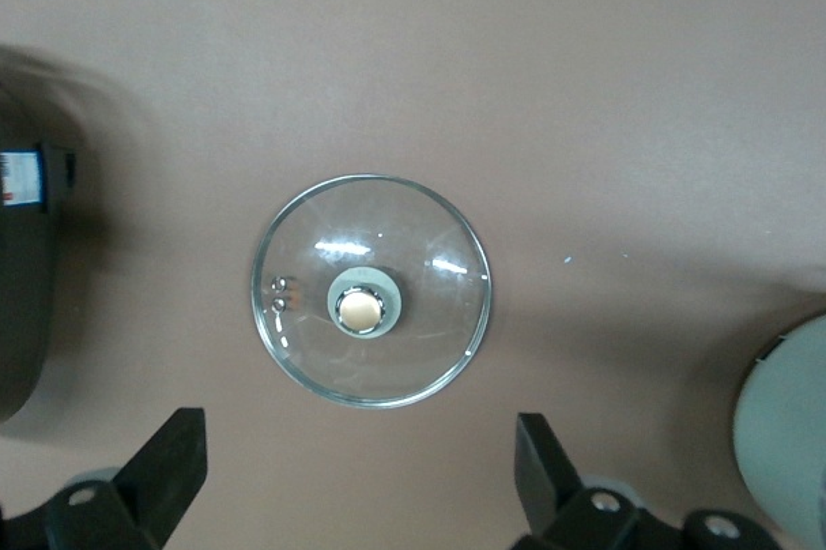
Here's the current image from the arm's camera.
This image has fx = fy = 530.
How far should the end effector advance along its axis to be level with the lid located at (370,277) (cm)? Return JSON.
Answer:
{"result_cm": 34}
